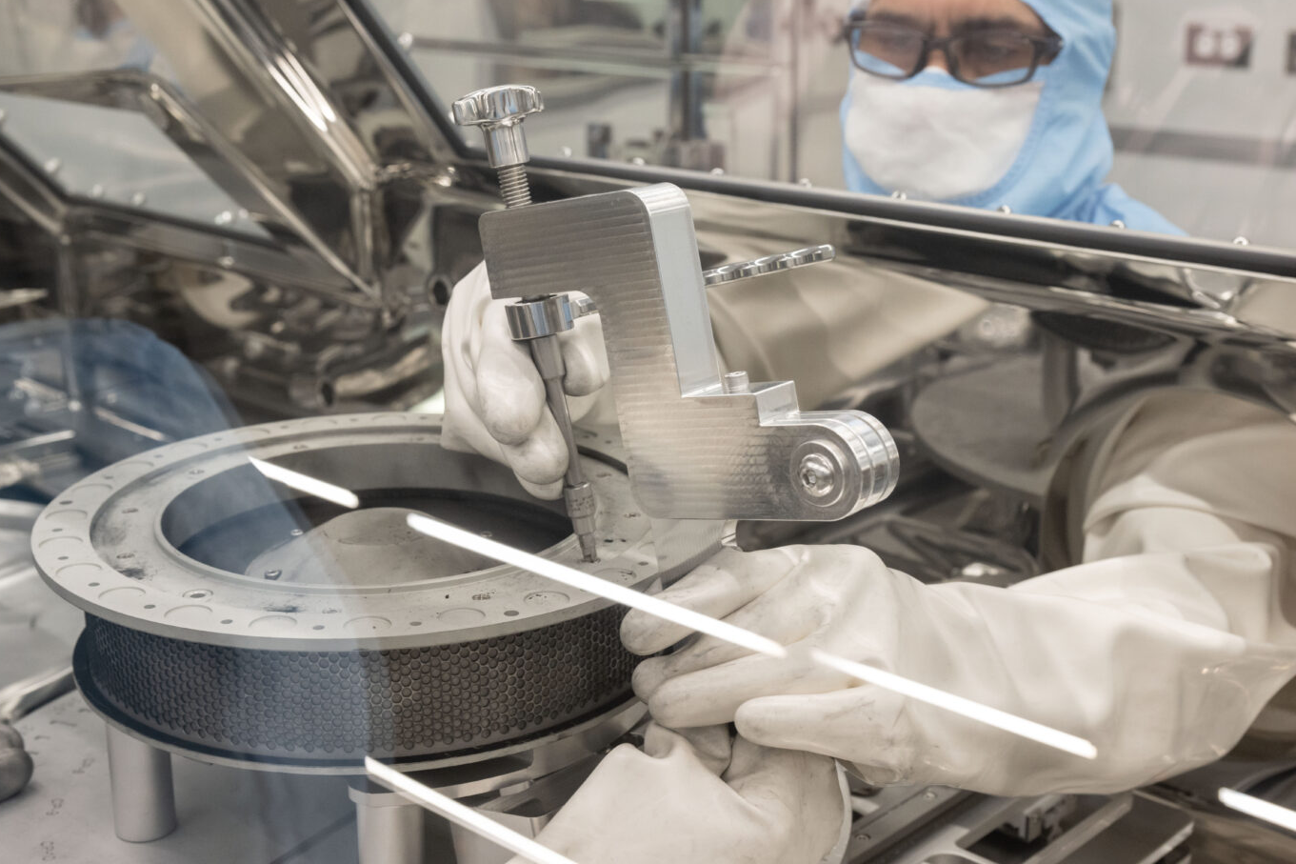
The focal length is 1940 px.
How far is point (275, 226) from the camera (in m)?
1.56
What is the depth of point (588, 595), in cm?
93.7
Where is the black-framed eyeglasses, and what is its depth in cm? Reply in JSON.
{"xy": [959, 52], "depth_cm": 144.9}
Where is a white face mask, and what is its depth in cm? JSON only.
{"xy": [937, 131], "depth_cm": 140.4}
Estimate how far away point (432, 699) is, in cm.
92.4
